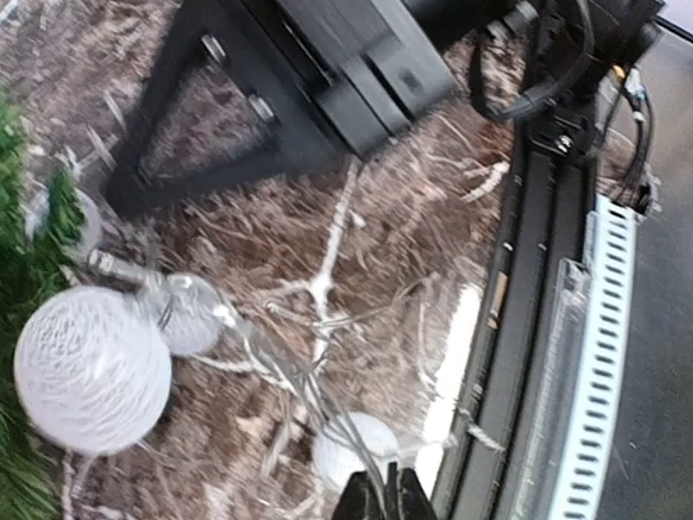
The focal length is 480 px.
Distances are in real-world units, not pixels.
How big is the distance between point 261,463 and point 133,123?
228 mm

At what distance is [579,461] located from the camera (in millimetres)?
296

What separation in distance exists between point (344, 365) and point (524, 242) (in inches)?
6.57

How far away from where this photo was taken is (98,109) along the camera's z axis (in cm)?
35.9

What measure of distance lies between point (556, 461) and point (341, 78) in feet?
1.01

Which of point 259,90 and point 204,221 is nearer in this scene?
point 259,90

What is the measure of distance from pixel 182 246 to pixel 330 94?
0.841 feet

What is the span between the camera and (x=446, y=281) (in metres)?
0.34

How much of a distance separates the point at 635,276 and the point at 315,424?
281mm

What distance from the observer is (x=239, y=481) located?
0.28 meters

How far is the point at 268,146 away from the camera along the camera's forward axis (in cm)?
12.7

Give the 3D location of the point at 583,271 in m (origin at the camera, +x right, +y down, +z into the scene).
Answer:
(0.186, 0.011, 0.346)

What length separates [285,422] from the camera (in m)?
0.29

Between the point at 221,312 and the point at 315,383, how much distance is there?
0.08 meters

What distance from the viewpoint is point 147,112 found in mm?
129

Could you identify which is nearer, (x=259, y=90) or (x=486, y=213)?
(x=259, y=90)

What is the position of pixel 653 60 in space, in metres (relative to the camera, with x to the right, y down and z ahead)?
(0.362, -0.233, 0.451)

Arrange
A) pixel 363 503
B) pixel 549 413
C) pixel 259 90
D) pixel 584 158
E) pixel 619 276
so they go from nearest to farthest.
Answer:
pixel 363 503 < pixel 259 90 < pixel 549 413 < pixel 619 276 < pixel 584 158

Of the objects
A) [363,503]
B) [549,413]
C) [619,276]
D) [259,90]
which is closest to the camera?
[363,503]

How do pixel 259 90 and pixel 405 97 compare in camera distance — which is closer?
pixel 405 97

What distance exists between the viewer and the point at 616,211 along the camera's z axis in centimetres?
37.1

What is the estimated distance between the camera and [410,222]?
350 mm

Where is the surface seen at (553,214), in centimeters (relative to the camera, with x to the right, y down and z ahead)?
(16.9, -3.6, 36.4)
